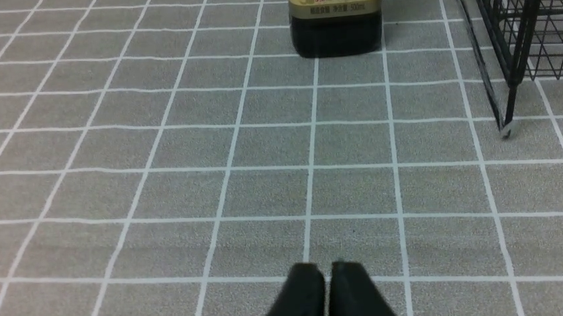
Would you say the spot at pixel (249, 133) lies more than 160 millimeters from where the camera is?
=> Yep
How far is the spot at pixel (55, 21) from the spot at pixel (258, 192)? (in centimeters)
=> 26.5 centimeters
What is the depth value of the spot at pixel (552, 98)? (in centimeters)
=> 36.6 centimeters
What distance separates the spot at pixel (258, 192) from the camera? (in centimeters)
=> 32.9 centimeters
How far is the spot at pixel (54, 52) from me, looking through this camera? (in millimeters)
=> 455 millimeters
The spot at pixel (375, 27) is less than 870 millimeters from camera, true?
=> Yep
